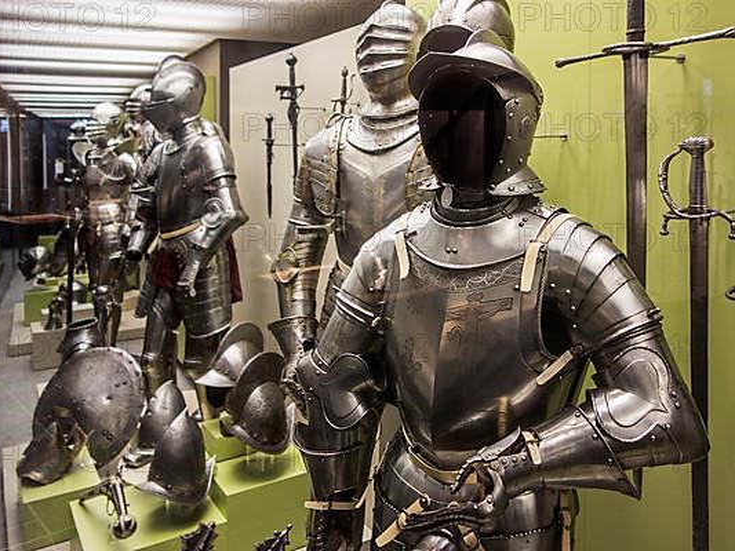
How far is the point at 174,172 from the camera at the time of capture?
10.2 ft

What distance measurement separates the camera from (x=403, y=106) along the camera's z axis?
2.27m

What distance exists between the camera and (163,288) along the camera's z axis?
10.8 ft

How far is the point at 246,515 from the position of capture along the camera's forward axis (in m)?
2.79

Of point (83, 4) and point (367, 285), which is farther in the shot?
point (83, 4)

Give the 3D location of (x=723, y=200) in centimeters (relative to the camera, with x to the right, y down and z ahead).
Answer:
(76, -16, 174)

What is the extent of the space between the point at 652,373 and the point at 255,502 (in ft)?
6.03

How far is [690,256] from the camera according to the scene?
1.80 metres

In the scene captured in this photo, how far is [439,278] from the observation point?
160cm

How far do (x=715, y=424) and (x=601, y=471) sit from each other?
61cm

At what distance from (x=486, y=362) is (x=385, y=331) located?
0.81 ft

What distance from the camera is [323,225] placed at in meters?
2.51

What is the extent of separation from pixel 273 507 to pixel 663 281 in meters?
1.55

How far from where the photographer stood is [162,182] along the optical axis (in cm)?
315

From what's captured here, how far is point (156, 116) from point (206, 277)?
2.02 feet

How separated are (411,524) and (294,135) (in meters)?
1.37

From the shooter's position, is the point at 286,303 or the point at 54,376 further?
the point at 54,376

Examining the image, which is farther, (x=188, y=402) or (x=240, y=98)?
(x=188, y=402)

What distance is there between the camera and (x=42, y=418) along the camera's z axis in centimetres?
316

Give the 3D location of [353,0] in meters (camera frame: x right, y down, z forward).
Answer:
(-0.04, -0.78, 2.31)

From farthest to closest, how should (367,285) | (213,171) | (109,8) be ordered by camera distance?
(213,171)
(109,8)
(367,285)

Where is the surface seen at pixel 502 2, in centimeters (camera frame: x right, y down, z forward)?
(35, -70, 209)

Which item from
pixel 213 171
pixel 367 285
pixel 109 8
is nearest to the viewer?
pixel 367 285
